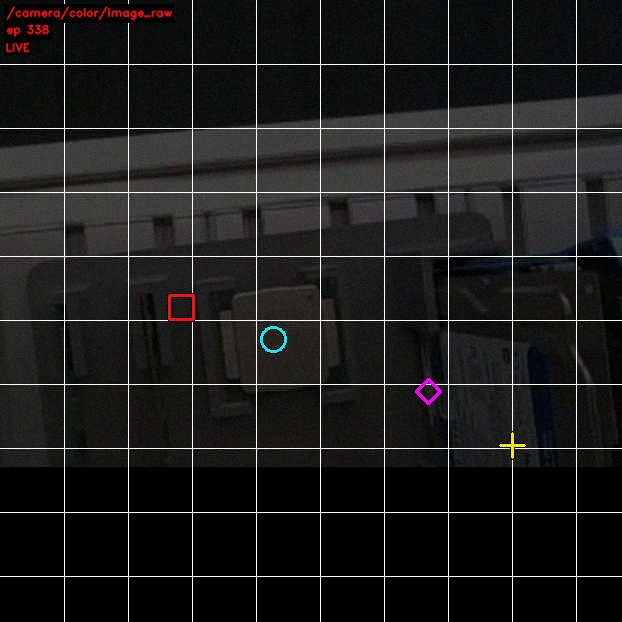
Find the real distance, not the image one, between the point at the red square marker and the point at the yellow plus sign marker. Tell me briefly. Approximately 14.5 cm.
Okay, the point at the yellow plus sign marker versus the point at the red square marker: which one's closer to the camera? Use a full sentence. That would be the point at the yellow plus sign marker.
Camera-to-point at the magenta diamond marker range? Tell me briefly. That's 34.7 cm.
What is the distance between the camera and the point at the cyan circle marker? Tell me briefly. Its depth is about 33.5 cm.
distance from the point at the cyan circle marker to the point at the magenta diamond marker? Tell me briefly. They're about 7.1 cm apart.
